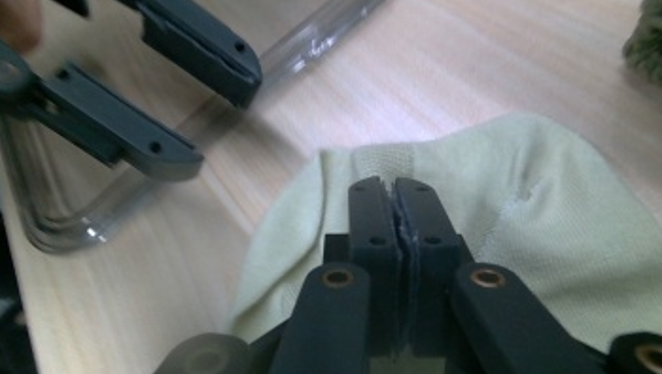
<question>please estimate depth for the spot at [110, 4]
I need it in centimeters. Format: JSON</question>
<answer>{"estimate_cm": 23.2}</answer>
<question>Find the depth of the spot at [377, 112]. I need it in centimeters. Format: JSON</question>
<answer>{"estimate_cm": 13.9}</answer>
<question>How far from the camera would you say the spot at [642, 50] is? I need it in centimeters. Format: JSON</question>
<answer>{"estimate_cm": 10.4}</answer>
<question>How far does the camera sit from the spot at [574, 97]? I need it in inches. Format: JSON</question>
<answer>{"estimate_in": 4.6}</answer>
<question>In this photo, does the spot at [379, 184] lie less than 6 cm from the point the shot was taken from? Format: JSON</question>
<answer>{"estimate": false}</answer>
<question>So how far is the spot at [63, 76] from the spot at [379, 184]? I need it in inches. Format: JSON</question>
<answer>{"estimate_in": 3.2}</answer>
